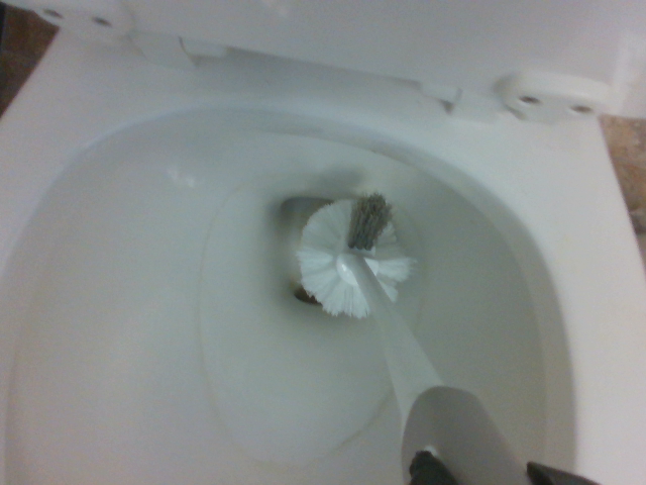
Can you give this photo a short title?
Scrubbing a toilet bowl
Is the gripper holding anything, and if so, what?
Yes, it appears to be holding a white toilet brush by its handle.
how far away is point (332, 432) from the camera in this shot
45.3 centimetres
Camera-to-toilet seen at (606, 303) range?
27.9 centimetres
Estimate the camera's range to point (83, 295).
34.8 centimetres
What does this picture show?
A white toilet brush with one patch of grey bristles is being held inside a white toilet bowl, seen from above.
